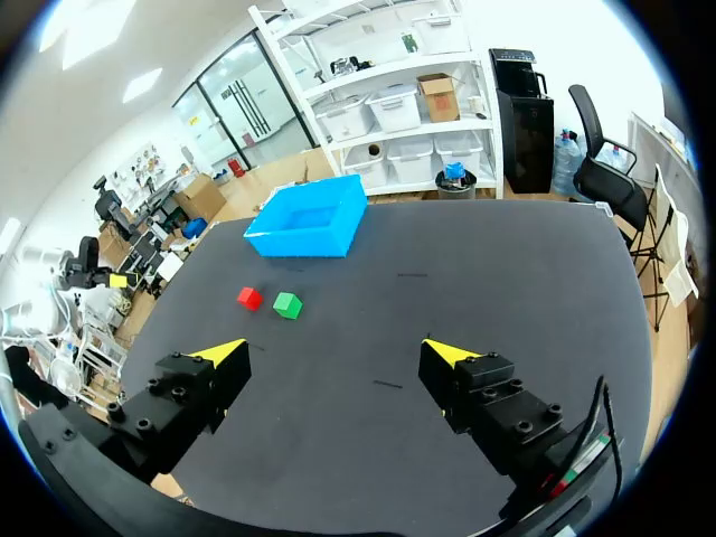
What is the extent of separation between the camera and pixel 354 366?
27.6cm

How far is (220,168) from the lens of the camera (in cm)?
431.1

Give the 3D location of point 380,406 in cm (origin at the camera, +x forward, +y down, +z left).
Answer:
(22.8, 16.5, -4.1)

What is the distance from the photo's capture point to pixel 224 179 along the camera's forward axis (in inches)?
163.23

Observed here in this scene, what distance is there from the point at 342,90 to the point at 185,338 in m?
1.87

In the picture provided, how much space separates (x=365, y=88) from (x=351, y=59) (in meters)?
0.36

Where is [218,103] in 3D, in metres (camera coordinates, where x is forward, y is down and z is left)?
(3.116, -2.838, 2.262)

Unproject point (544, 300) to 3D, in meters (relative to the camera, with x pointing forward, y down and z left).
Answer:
(0.221, 0.051, -0.257)

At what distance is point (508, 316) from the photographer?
23.4 cm

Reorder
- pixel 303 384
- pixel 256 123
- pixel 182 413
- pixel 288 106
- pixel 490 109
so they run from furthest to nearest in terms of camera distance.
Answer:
pixel 256 123, pixel 288 106, pixel 490 109, pixel 303 384, pixel 182 413

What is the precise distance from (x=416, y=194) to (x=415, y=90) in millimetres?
762

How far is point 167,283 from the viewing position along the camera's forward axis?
222.2cm

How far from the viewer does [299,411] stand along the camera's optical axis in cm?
25.6

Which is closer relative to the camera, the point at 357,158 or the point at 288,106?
the point at 357,158

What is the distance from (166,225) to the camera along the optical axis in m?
3.18

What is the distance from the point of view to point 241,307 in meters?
0.43

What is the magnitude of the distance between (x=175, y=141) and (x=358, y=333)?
5.35 m

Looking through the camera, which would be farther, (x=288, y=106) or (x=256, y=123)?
(x=256, y=123)

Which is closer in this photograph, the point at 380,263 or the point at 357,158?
the point at 380,263

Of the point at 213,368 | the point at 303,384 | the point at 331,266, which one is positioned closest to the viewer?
the point at 213,368

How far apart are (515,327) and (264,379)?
347 mm

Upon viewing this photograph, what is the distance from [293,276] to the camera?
434 millimetres

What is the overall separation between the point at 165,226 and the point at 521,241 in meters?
4.45
